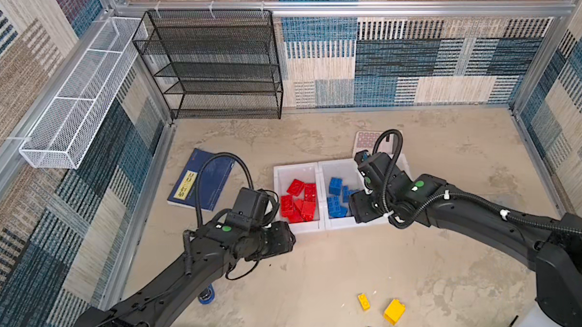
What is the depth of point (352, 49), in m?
1.101
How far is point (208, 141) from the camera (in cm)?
115.7
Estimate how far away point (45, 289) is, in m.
0.731
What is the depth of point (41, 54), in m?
0.726
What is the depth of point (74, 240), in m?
0.814
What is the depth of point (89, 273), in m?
0.854
